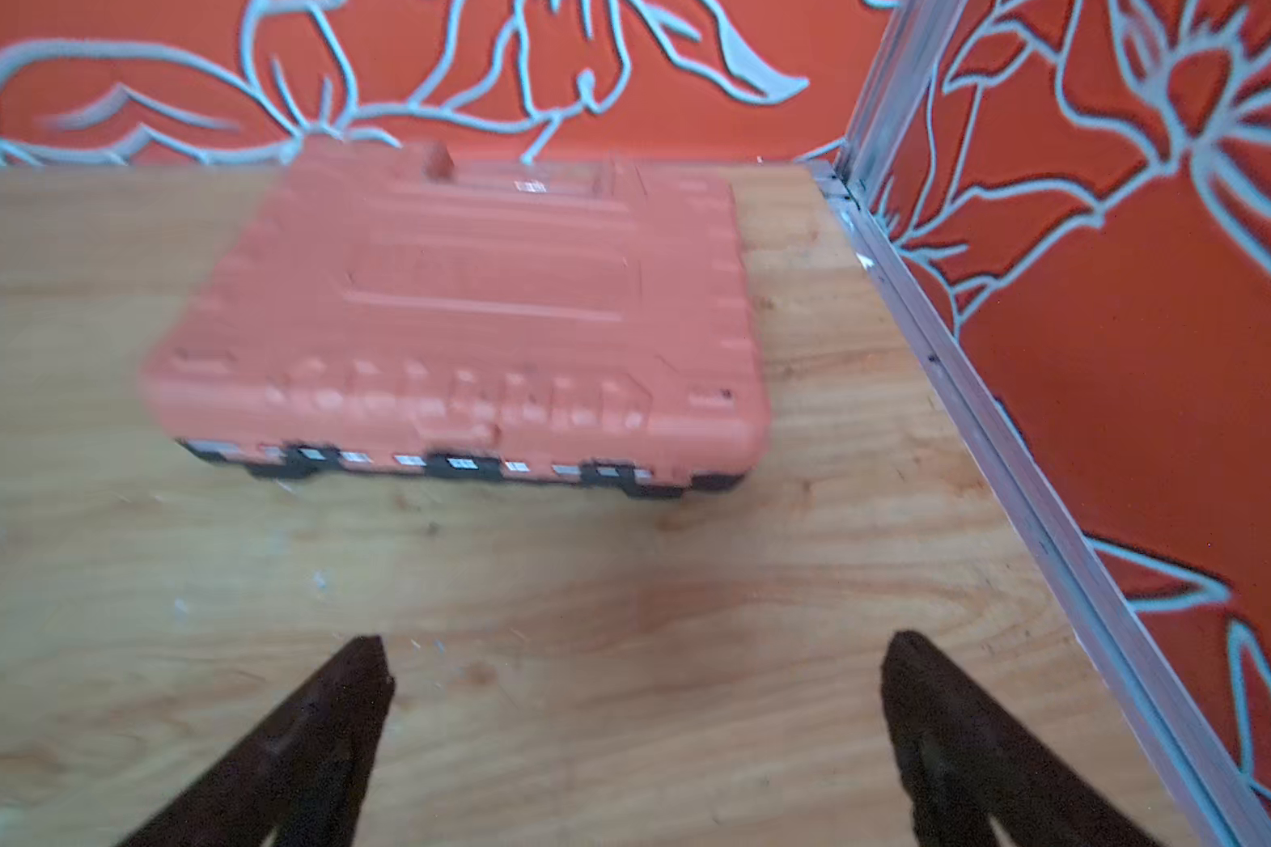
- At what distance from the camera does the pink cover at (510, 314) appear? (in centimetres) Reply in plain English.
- The camera is separated from the pink cover at (510, 314) by 25.6 centimetres.
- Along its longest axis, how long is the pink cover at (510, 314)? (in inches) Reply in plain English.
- The actual length of the pink cover at (510, 314) is close to 10.2 inches.
